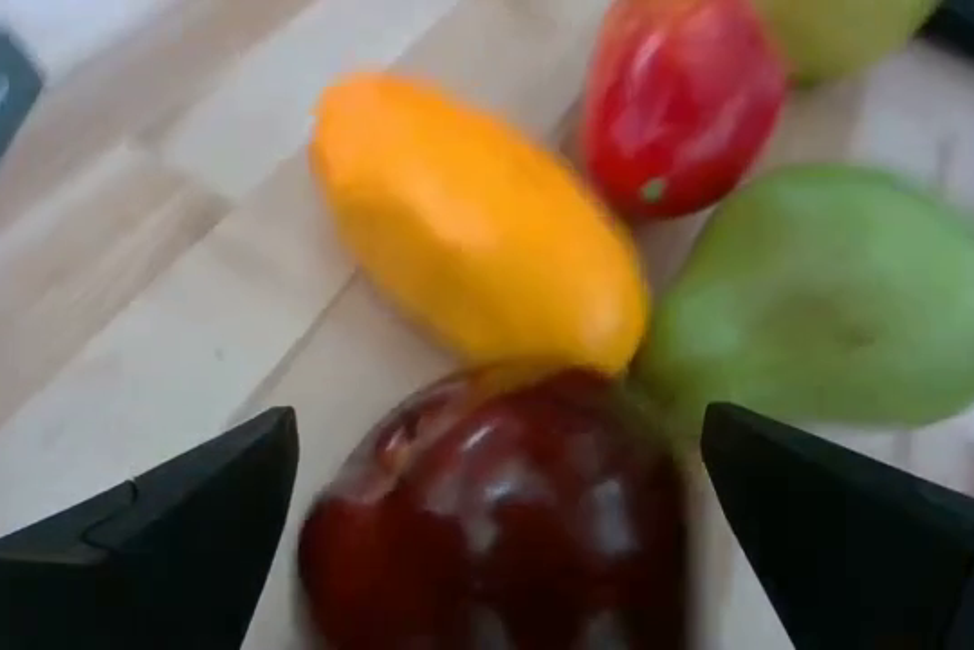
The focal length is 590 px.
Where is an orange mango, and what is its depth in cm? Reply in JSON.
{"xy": [469, 217], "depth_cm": 13.6}
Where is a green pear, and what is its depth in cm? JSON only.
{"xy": [830, 291], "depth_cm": 13.0}
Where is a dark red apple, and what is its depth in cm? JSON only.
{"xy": [496, 526], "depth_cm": 8.6}
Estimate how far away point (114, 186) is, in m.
0.177
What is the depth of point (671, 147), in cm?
16.6
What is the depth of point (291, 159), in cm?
19.4
